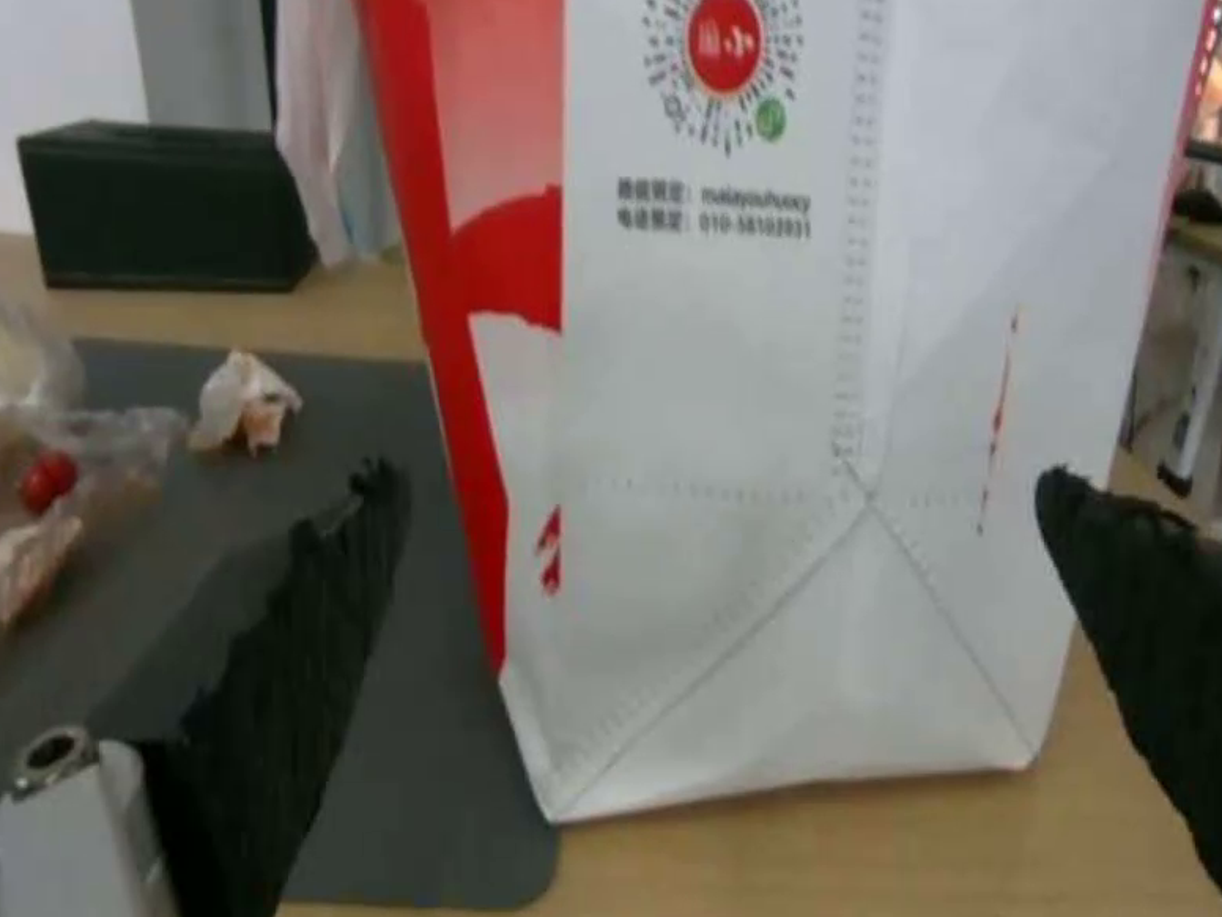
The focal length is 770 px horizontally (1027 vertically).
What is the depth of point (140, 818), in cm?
6.6
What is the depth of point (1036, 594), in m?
0.275
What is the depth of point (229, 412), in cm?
44.8
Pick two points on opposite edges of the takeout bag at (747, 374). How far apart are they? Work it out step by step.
Real size ≈ 23.8 cm
Edge pixels: (432, 374), (1131, 374)
Size in pixels = 1131 - 432 = 699 px
